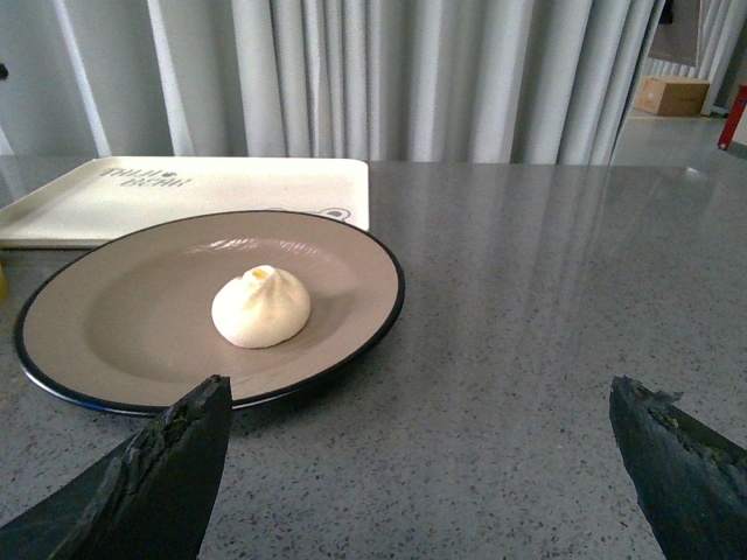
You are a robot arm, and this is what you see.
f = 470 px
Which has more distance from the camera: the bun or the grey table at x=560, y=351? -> grey table
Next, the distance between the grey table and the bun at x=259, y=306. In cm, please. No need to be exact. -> 20
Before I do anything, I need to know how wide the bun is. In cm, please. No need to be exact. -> 6
